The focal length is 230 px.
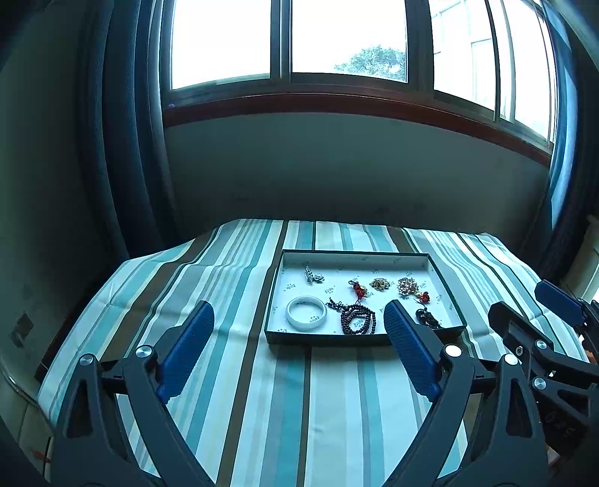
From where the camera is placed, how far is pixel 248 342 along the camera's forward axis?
12.75 inches

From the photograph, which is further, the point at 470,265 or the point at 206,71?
the point at 206,71

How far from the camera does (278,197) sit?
88.2 cm

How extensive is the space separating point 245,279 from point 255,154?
0.534 m

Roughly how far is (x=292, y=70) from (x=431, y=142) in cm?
61.9

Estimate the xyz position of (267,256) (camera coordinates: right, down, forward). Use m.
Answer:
(-0.078, 0.033, 0.539)

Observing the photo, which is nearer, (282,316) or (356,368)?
(356,368)

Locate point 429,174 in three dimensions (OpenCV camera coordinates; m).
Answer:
(0.517, -0.274, 0.785)

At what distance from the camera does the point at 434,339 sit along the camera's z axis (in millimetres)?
76

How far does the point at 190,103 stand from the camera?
702mm

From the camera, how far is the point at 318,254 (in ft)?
1.558

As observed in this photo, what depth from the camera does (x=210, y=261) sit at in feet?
1.711

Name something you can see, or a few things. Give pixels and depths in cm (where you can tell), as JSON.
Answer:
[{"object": "striped desk", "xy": [337, 412], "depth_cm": 22.9}, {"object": "tray", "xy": [365, 255], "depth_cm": 47.1}, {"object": "white bangle", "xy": [306, 313]}]

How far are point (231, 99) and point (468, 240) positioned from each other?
94.8 cm

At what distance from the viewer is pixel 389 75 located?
722mm

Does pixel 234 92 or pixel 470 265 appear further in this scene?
pixel 234 92

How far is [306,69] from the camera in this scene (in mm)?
740

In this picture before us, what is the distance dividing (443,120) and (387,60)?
348 mm
